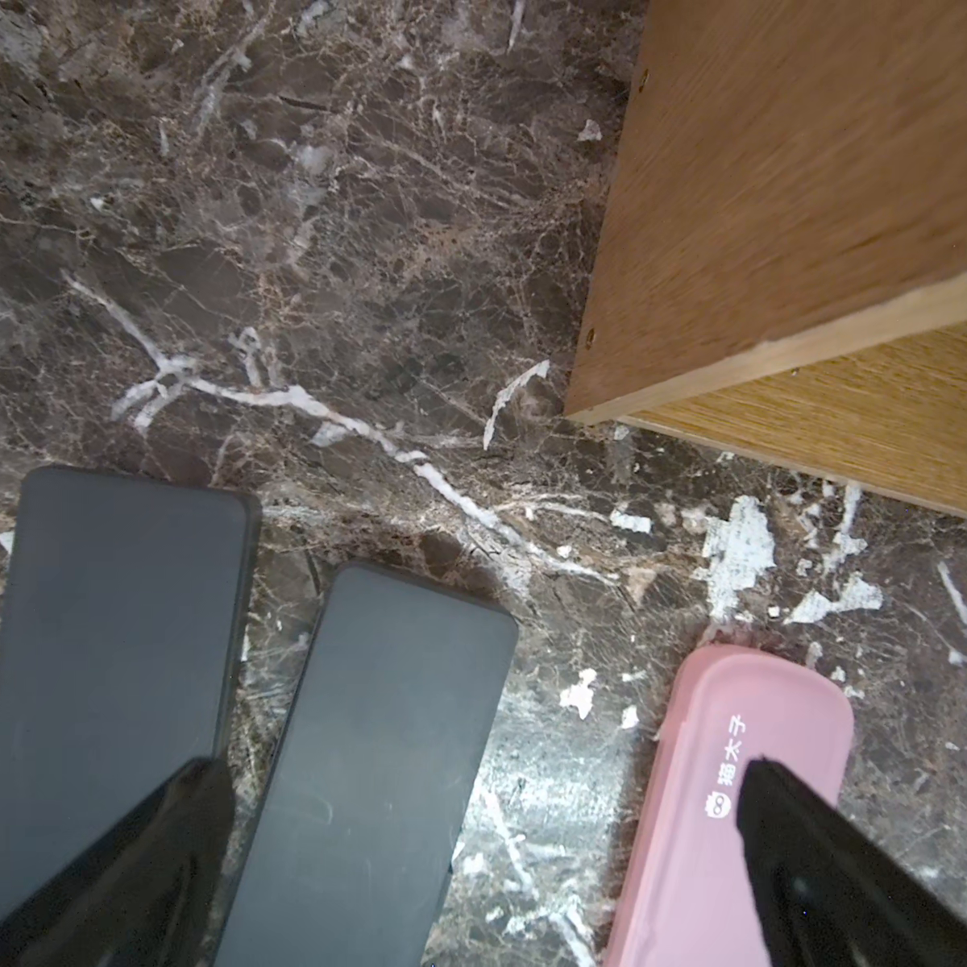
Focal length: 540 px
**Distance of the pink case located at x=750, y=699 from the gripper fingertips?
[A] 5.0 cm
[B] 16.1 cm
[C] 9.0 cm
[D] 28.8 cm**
B

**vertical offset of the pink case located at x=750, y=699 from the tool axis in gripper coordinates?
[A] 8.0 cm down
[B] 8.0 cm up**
A

